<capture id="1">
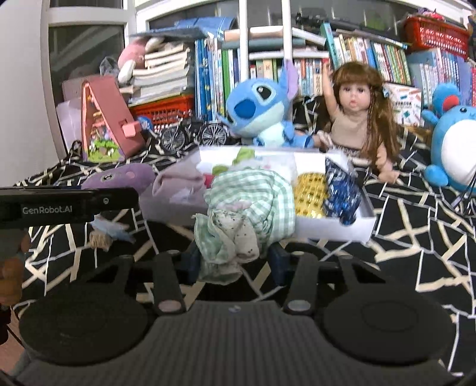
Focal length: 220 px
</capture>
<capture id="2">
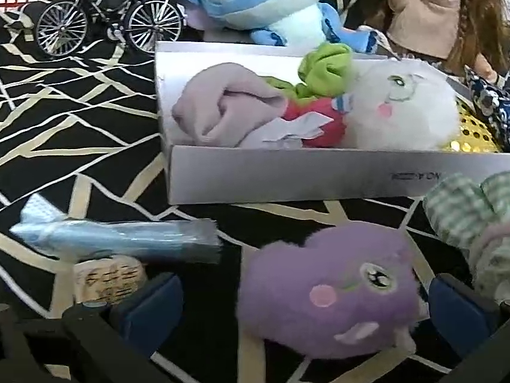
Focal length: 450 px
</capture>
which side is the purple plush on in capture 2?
right
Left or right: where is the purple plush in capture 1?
left
